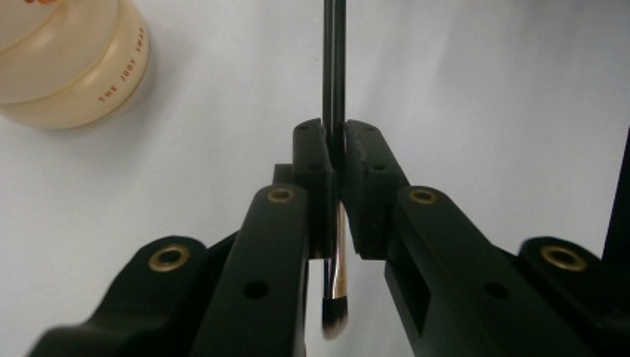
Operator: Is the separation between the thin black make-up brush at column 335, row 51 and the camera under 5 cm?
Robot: No.
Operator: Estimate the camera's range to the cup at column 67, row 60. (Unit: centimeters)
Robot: 15.8 cm.
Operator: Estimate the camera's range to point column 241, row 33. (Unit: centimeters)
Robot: 21.9 cm.
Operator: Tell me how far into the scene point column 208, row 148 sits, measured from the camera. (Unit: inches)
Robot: 7.8 in.
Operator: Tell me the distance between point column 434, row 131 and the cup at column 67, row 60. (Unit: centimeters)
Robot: 20.1 cm.
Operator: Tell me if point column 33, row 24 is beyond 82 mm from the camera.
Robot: Yes.
